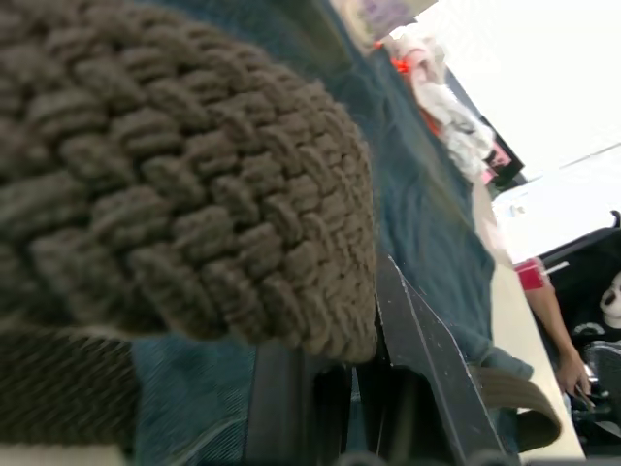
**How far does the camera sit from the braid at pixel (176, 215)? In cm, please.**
4.7cm

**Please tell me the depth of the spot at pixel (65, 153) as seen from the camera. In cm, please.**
4.3cm

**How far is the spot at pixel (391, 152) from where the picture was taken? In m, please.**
0.382m

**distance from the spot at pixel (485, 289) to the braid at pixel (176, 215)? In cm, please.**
49.7cm

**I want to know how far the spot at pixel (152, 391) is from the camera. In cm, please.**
12.7cm

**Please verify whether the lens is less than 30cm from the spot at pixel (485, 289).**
no

